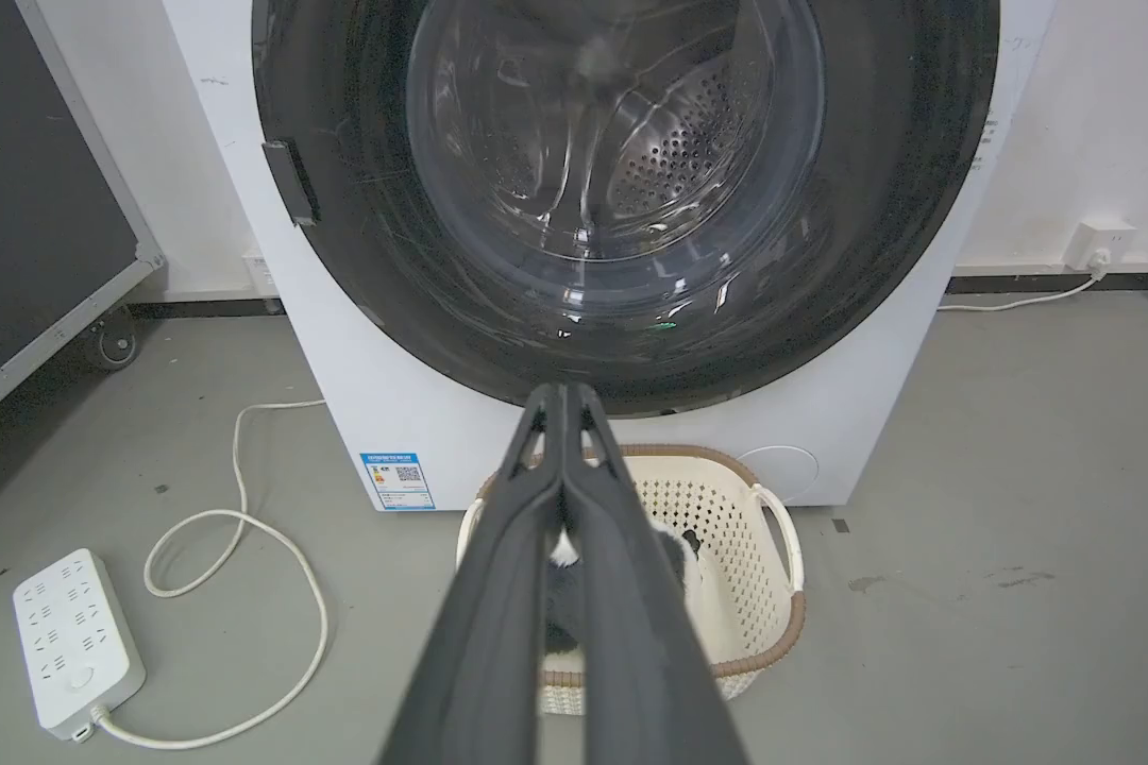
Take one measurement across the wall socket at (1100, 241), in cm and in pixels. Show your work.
Actual size ≈ 10.5 cm
Edges: (1088, 270), (1110, 218)
Size in pixels = √((1110 - 1088)² + (270 - 218)²) = 56 px
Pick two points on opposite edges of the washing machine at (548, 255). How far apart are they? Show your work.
Actual size ≈ 59.3 cm
Edges: (264, 255), (956, 255)
Size in pixels = 956 - 264 = 692 px
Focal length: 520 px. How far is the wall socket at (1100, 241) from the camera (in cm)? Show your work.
Distance = focal length · actual size / size in pixels = 520 · 10.5 / 56 = 97.5 cm
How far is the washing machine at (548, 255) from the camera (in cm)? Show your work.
Distance = focal length · actual size / size in pixels = 520 · 59.3 / 692 = 44.6 cm
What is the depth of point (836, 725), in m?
0.493
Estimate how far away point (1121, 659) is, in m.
0.512
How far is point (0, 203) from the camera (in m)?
0.761
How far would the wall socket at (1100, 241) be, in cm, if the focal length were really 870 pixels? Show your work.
Distance = focal length · actual size / size in pixels = 870 · 10.5 / 56 = 163.1 cm
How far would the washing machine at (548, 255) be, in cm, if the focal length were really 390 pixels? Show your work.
Distance = focal length · actual size / size in pixels = 390 · 59.3 / 692 = 33.4 cm
